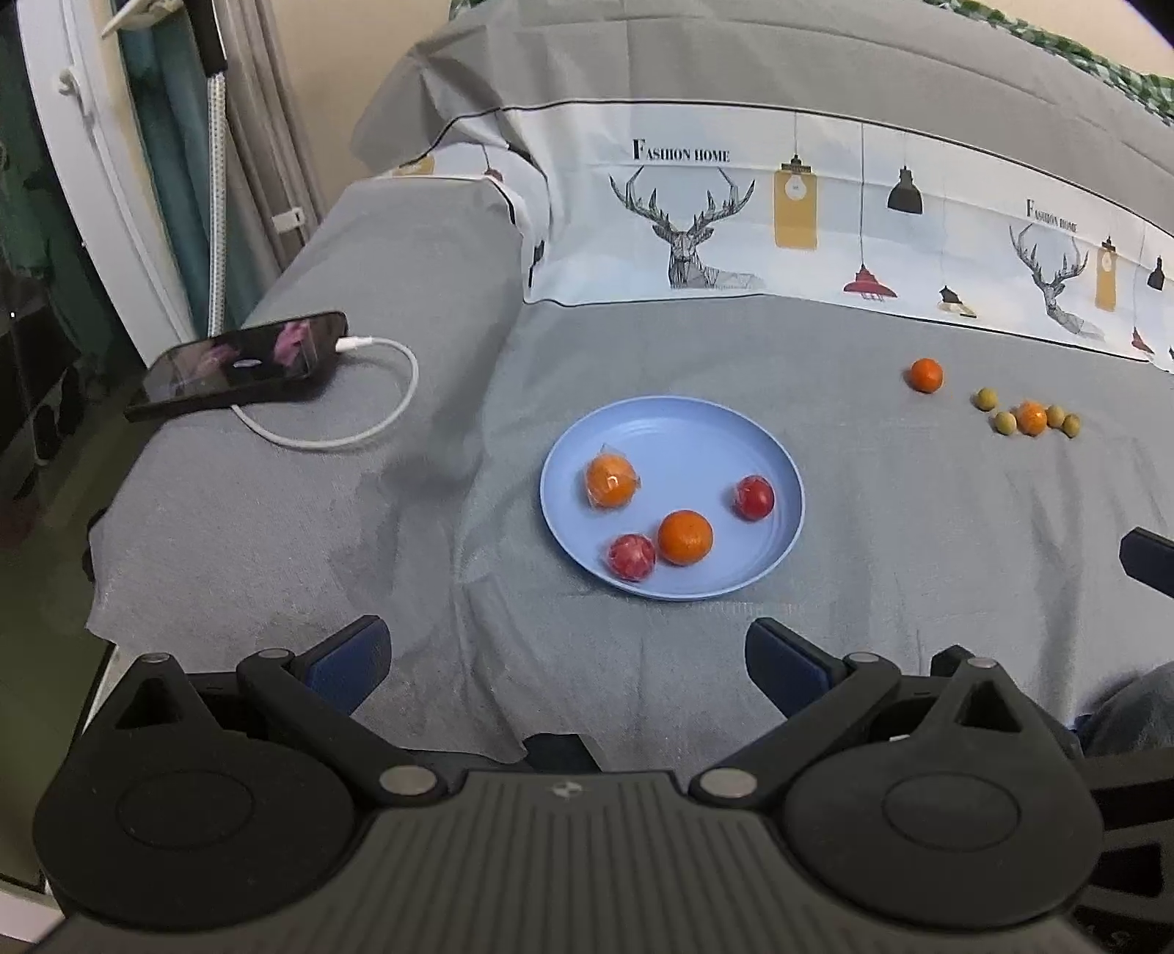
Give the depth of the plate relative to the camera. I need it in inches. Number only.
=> 16.1
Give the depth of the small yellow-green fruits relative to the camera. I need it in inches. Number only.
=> 17.0
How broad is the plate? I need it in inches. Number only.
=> 7.8
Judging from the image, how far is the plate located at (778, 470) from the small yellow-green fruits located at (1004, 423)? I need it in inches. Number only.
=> 11.5
